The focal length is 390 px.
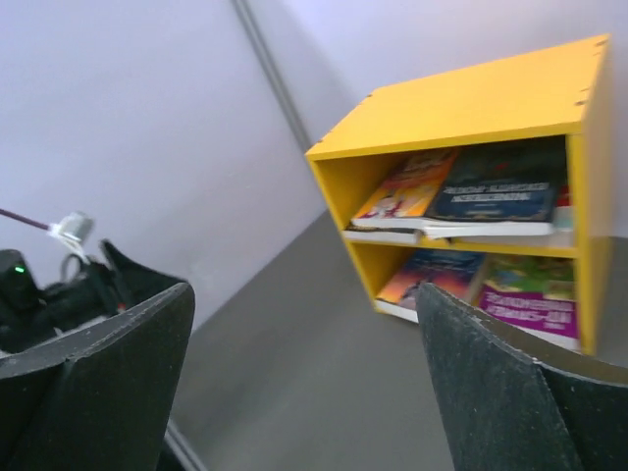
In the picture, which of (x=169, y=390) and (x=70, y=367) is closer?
(x=70, y=367)

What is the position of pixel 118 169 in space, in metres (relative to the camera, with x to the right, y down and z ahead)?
(-0.412, -0.146, 0.804)

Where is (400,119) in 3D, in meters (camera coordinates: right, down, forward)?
(0.120, -0.165, 0.528)

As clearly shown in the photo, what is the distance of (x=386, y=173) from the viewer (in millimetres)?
691

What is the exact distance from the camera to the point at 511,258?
62.7cm

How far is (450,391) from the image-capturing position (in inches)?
4.51

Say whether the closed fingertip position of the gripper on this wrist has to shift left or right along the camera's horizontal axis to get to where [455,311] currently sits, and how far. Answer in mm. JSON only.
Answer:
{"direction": "right", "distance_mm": 45}

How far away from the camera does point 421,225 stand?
0.529 meters

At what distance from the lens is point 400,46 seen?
2.385 feet

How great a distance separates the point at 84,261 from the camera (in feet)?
1.556

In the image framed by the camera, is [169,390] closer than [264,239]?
Yes

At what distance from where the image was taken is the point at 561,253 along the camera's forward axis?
421 mm

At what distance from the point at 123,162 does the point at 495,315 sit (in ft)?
2.504

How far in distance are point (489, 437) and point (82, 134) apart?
0.867 metres

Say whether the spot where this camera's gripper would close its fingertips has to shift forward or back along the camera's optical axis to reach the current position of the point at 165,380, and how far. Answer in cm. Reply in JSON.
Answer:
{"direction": "back", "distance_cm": 2.9}

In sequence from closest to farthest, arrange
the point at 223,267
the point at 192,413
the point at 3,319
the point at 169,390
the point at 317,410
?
the point at 169,390, the point at 3,319, the point at 317,410, the point at 192,413, the point at 223,267

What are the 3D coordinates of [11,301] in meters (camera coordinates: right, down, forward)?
(-0.325, 0.067, 0.407)

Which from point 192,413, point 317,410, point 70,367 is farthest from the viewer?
point 192,413

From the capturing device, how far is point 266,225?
106.2cm

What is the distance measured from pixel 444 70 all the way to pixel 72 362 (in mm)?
763

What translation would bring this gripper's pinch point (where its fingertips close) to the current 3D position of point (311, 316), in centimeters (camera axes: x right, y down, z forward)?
(-0.1, 14.3, 65.9)

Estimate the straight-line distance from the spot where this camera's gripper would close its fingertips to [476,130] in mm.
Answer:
340

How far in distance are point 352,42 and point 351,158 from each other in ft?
1.058

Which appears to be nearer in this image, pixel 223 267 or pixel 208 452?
pixel 208 452

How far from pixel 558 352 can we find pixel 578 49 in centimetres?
53.5

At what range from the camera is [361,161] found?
2.115 feet

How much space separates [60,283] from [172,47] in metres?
0.596
